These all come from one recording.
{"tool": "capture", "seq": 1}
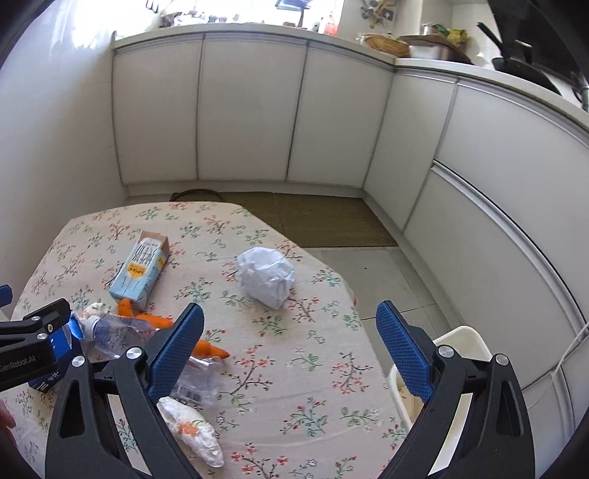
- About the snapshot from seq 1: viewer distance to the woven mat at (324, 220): 0.952 metres.
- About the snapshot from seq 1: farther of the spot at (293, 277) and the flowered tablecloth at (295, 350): The spot at (293, 277).
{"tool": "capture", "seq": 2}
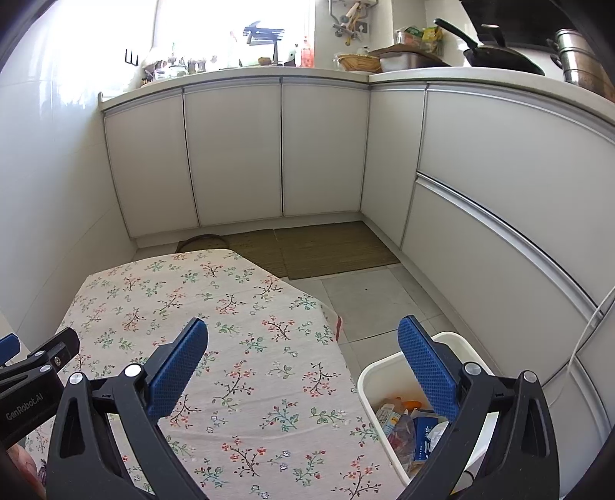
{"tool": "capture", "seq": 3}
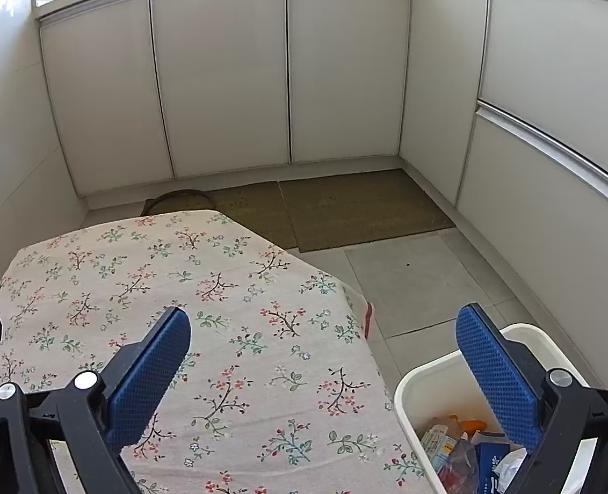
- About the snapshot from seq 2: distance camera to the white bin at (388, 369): 0.316 metres.
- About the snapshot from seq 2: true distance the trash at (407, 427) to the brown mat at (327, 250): 0.778 metres.
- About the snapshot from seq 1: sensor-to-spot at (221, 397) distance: 0.190 metres.
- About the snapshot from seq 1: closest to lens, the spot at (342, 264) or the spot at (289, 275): The spot at (289, 275).
